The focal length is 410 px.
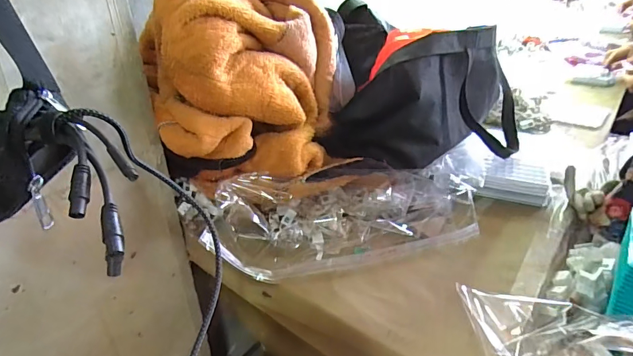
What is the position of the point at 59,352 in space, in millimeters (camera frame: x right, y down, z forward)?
(-338, 230, 498)

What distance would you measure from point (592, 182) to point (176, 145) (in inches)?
29.02

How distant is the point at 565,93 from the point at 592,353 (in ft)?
3.047

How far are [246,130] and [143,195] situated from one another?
0.179 meters

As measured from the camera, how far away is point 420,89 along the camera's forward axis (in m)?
0.593

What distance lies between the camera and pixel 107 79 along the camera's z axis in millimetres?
480

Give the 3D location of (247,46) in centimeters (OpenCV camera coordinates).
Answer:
(-9.7, -18.4, 56.3)

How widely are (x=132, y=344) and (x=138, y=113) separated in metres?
0.363

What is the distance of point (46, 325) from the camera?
0.470 meters

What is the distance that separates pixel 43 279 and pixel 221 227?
235 mm

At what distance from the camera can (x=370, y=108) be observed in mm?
636

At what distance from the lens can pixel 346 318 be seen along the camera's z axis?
48.8 centimetres

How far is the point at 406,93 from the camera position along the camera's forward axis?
60.1 cm

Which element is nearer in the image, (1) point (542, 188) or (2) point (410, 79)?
(2) point (410, 79)

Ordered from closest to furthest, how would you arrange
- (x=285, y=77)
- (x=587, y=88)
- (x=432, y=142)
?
(x=285, y=77) < (x=432, y=142) < (x=587, y=88)

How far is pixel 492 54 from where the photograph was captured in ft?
2.234

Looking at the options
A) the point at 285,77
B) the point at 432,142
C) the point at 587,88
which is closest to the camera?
the point at 285,77

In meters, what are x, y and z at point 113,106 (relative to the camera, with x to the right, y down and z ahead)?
(-0.257, -0.091, 0.491)

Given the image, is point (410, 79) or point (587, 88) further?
point (587, 88)

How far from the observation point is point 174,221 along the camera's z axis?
620mm

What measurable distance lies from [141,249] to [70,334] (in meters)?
0.142

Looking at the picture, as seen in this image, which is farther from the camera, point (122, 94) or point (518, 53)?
point (518, 53)

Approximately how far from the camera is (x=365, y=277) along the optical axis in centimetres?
54.7
